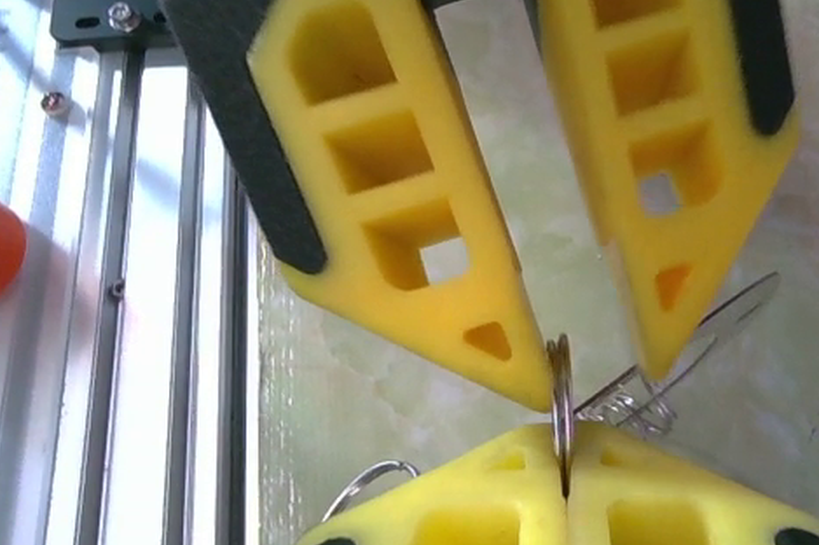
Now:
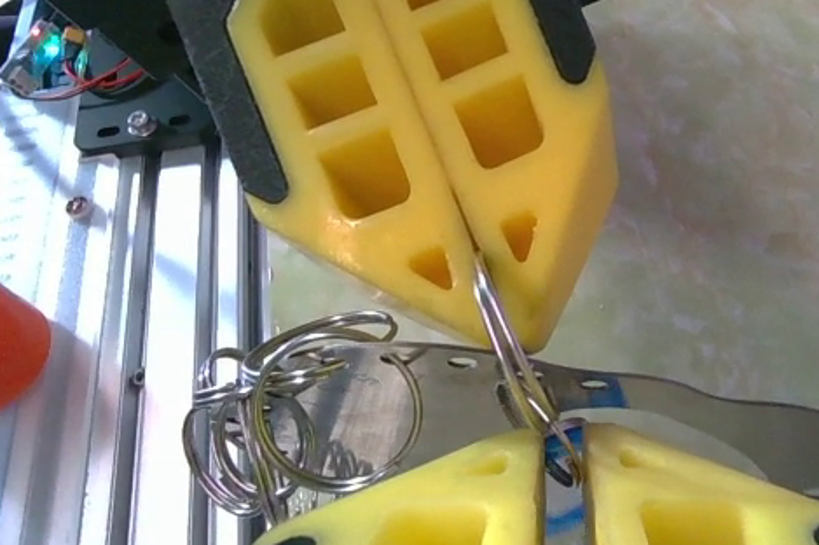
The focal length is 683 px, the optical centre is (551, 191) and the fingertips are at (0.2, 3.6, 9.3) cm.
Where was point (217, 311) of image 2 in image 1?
[201, 224]
